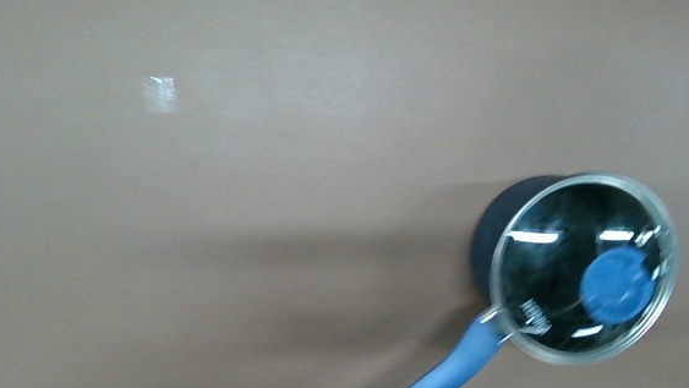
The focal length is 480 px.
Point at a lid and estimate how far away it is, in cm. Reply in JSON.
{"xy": [585, 257], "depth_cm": 40.0}
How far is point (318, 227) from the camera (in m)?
0.469
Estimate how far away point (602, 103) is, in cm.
46.9
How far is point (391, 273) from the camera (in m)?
0.487
